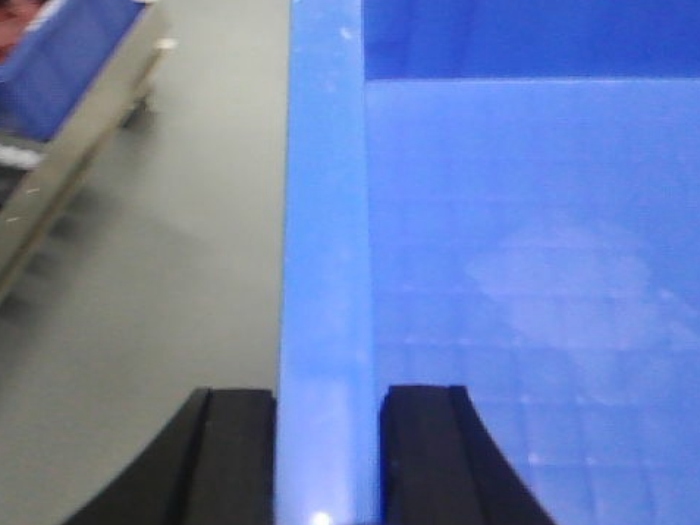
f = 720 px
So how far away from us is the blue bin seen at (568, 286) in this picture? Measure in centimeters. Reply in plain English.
I'd estimate 29.8 cm.
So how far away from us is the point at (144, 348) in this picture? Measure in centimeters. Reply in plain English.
I'd estimate 114.5 cm.
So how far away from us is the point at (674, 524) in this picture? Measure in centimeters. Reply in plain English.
I'd estimate 26.0 cm.
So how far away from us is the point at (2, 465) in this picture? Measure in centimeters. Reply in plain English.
I'd estimate 107.5 cm.
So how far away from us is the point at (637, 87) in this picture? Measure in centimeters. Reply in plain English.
I'd estimate 33.5 cm.
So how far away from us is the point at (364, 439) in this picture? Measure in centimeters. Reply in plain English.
I'd estimate 10.8 cm.
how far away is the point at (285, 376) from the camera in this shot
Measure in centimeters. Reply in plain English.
Close to 9.8 cm.
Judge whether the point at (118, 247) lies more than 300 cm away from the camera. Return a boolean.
False
